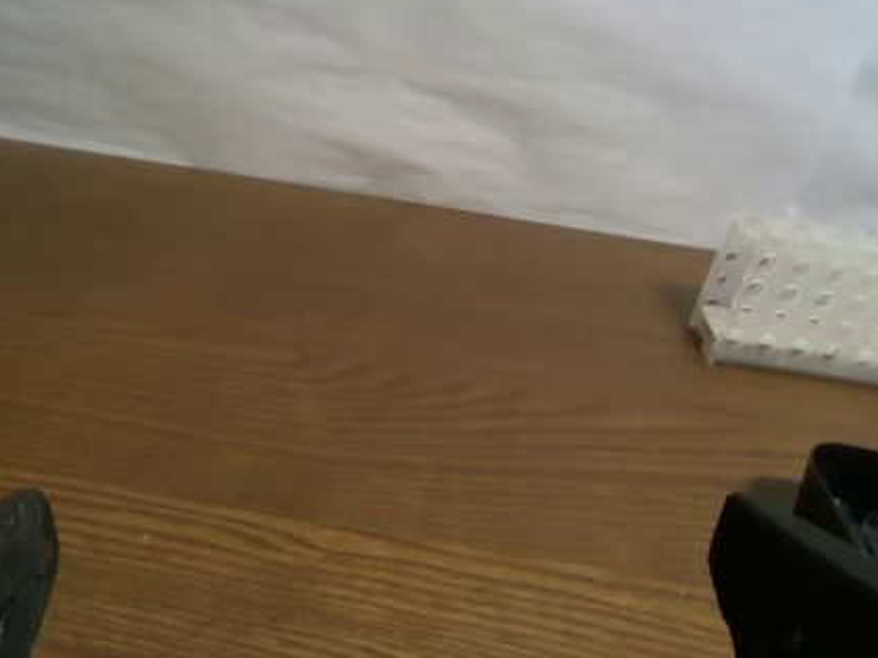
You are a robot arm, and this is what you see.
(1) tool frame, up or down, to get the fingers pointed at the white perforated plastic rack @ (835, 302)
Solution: down
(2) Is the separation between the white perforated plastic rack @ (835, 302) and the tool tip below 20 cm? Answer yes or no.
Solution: no
